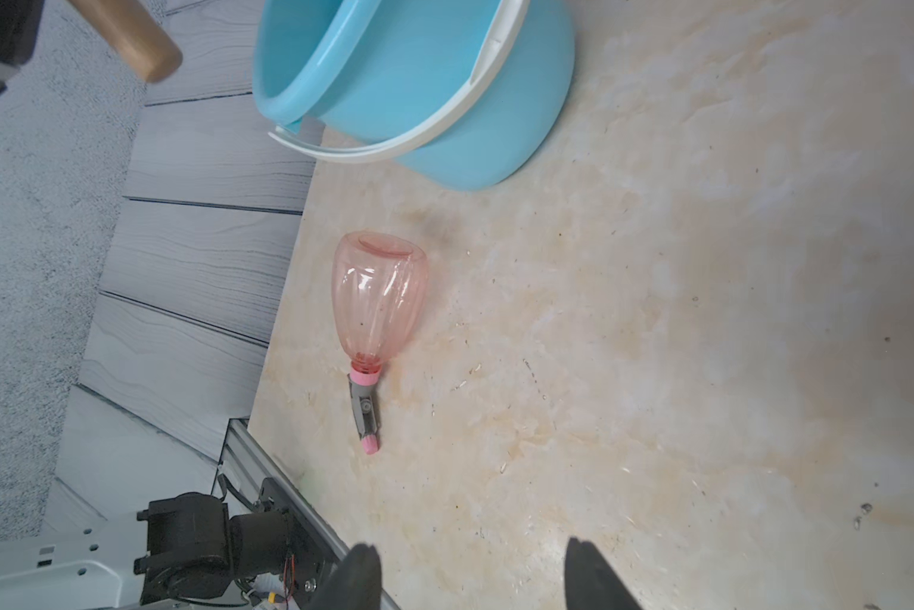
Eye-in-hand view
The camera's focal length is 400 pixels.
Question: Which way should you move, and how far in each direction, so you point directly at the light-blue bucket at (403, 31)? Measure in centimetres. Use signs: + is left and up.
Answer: (3.9, 12.1)

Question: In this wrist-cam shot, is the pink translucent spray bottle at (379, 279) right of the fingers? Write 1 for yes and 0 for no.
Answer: 0

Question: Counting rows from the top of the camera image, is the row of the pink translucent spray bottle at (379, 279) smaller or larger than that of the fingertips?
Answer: smaller

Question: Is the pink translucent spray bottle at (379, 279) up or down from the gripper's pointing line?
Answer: down

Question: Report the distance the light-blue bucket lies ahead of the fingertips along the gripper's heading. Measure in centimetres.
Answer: 19.1

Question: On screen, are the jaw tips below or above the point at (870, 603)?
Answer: above

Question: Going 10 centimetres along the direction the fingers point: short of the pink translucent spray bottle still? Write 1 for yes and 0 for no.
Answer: 1

